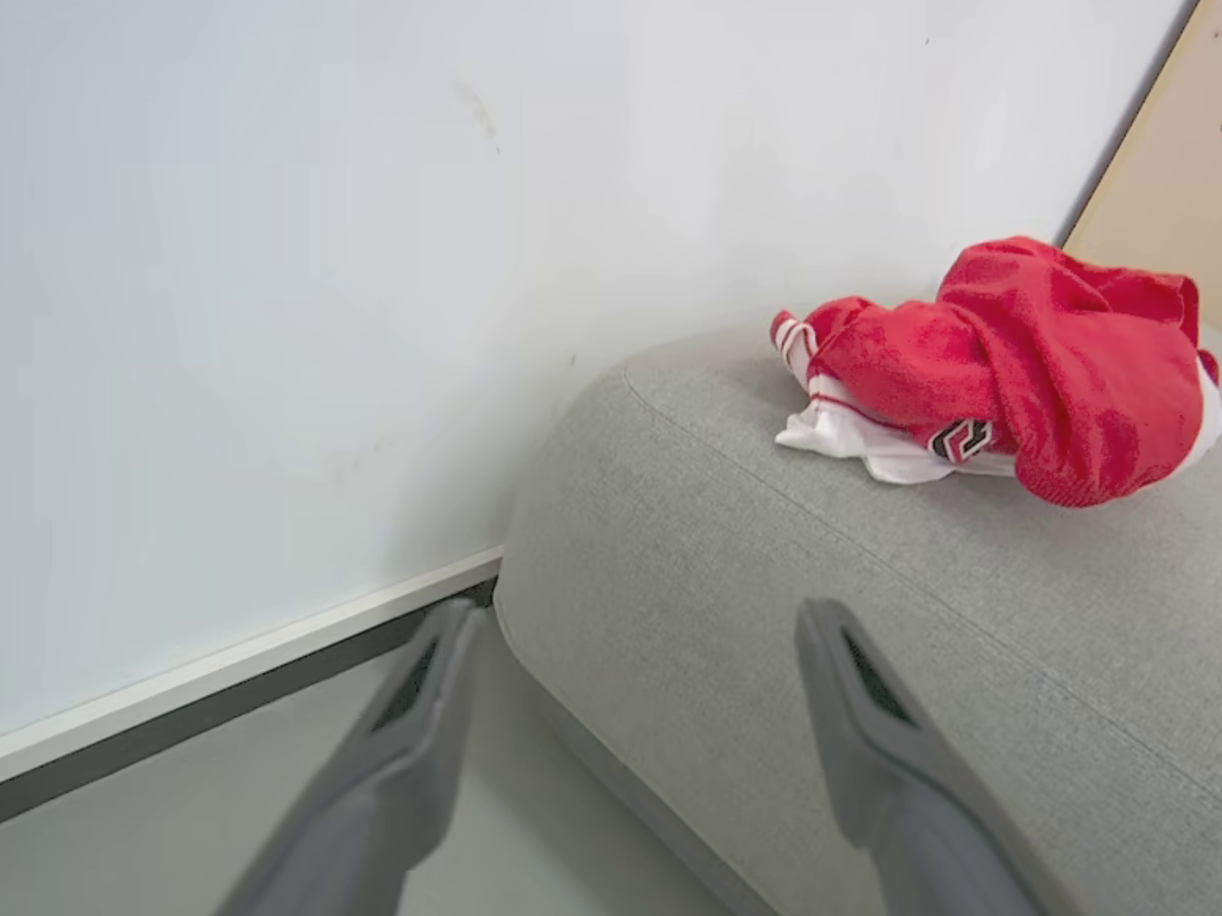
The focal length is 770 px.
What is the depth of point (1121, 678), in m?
0.348
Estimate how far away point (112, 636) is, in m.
0.469
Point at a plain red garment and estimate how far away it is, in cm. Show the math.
Pixel: (1046, 350)
Endpoints: (810, 315), (1204, 410)
Apparent size = √((1204 − 810)² + (410 − 315)²) = 405 px
Physical size ≈ 19.9 cm
Depth = focal length × physical size / apparent size = 770 × 19.9 / 405 = 37.8 cm
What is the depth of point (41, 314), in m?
0.342
